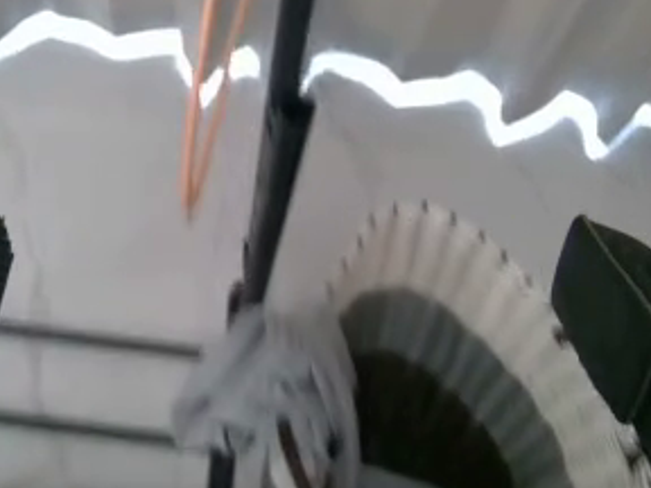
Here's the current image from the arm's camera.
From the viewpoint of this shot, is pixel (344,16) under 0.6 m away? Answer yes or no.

No.

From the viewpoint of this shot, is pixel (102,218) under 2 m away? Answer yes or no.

Yes.

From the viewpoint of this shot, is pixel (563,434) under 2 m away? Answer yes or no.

Yes.

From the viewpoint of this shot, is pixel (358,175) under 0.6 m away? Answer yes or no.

No.

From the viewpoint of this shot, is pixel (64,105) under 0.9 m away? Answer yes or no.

No.

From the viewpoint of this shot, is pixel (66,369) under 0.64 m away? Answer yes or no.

No.

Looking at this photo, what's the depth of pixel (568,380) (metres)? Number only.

0.78

